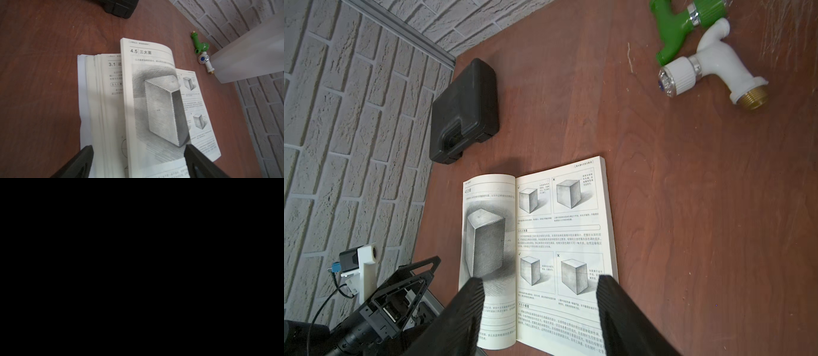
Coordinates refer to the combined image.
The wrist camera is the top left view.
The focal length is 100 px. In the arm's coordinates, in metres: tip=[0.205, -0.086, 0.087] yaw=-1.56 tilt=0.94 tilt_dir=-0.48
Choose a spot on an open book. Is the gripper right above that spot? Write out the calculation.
Open book: pixel (153, 100)
Spot straight below the gripper: (128, 142)
Offset right in the image ≈ 0.038 m
Offset up in the image ≈ 0.052 m
Image right, in the arm's axes = (cos(yaw), sin(yaw)) = (cos(-1.56), sin(-1.56)) = (0.011, -1.000)
Image up, in the arm's axes = (-sin(yaw), cos(yaw)) = (1.000, 0.011)
Move = offset right × image right + offset up × image up = 0.038 × (0.011, -1.000) + 0.052 × (1.000, 0.011) = (0.052, -0.037) m
Target = tip + move = (0.205, -0.086) + (0.052, -0.037) = (0.257, -0.123) m
Distance to move = √(0.052² + (-0.037)²) = 0.064 m
Lined up (within 0.02 m)? 0.064 ≥ 0.02, so no
